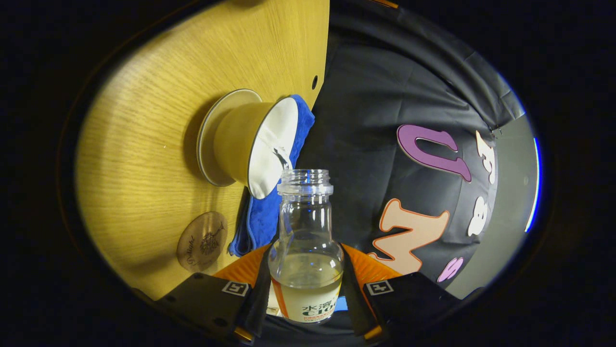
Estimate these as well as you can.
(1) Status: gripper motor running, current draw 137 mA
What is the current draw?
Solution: 137 mA
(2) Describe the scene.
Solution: A gripper with black and orange parts holds an open, clear bottle with liquid inside. Next to it are a light wood surface with a round brown coaster, a blue cloth and a beige container with a white interior. Dark fabric with large colored letters hangs on the other side.
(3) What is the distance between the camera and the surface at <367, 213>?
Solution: 45.9 centimetres
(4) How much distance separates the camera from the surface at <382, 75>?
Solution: 45.8 centimetres
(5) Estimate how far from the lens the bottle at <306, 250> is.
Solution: 9.9 centimetres
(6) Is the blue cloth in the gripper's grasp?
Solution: No, the gripper is holding a clear bottle.
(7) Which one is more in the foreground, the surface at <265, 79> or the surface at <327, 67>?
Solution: the surface at <265, 79>
